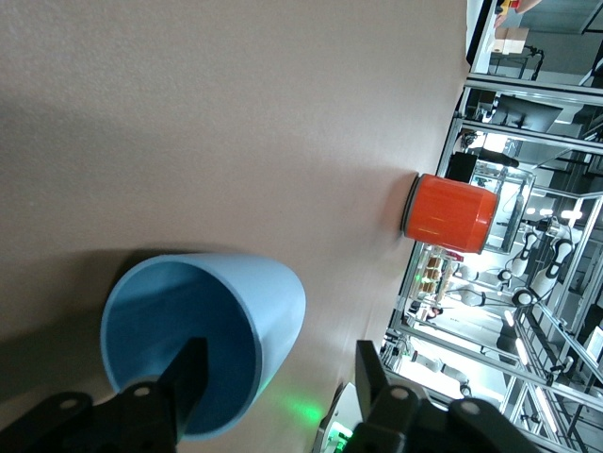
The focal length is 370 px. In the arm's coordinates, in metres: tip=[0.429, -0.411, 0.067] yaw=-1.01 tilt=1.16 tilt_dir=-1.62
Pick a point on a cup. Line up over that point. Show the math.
Cup: at (268, 302)
Going straight down, the gripper lands at: (171, 316)
Gap right in the picture ≈ 0.014 m
Gap up in the picture ≈ 0.024 m
Picture right, in the arm's axes = (cos(yaw), sin(yaw)) = (cos(-1.01), sin(-1.01)) = (0.532, -0.847)
Picture up, in the arm's axes = (-sin(yaw), cos(yaw)) = (0.847, 0.532)
Move = gap right * picture right + gap up * picture up = 0.014 * (0.532, -0.847) + 0.024 * (0.847, 0.532) = (0.028, 0.001) m
Target = tip + move = (0.429, -0.411) + (0.028, 0.001) = (0.457, -0.410) m
Length of the move = sqrt(0.028^2 + 0.001^2) = 0.028 m
Already lined up (within 0.02 m)? 0.028 >= 0.02, so no
